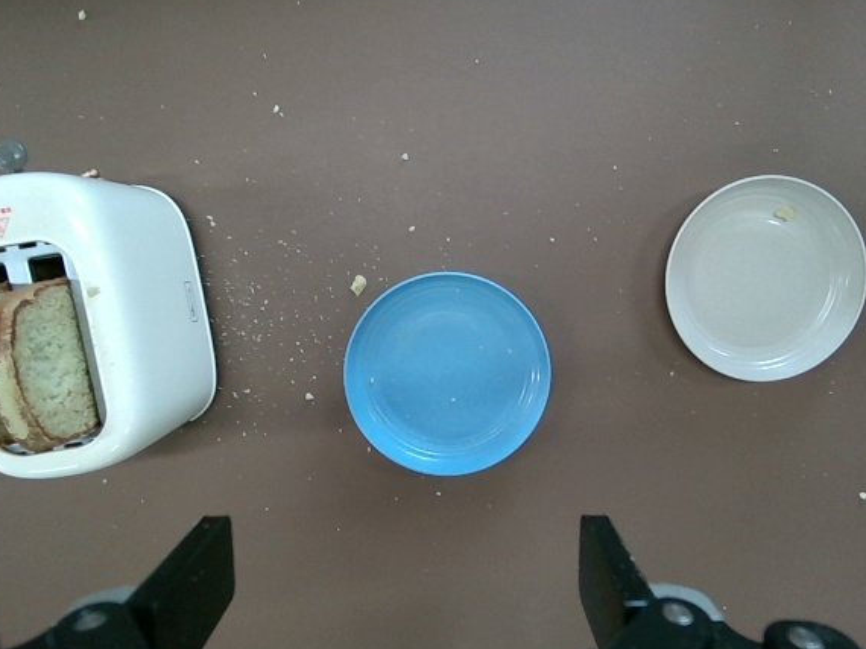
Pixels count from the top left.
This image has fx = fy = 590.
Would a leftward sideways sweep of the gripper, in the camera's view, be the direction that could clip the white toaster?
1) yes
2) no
1) yes
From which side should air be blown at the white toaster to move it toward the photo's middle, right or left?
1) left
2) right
1) left
